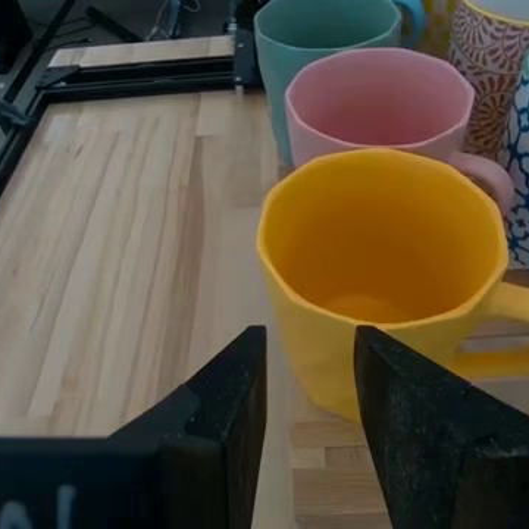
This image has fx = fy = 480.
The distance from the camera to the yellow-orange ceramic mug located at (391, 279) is 0.24 m.
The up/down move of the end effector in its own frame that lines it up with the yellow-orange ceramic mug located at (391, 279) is 0.03 m down.
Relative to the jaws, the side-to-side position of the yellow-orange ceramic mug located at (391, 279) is 0.05 m to the right.
